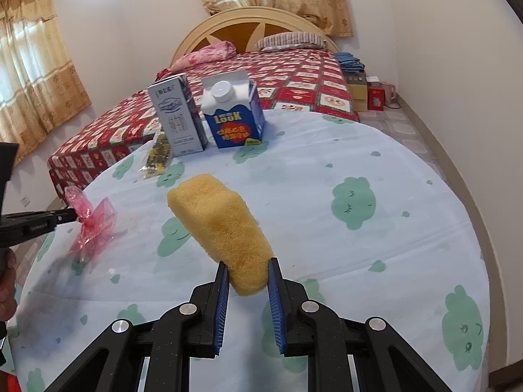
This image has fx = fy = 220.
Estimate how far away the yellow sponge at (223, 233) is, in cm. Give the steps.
Real size: about 3.3 cm
Edges: (204, 249), (250, 212)
Size in the image = sqrt((250 - 204)^2 + (249 - 212)^2) = 59 px
Depth = focal length * real size / size in the image = 220 * 3.3 / 59 = 12.3 cm
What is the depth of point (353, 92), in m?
1.639
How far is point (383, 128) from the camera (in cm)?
145.5
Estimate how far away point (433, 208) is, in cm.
15.7
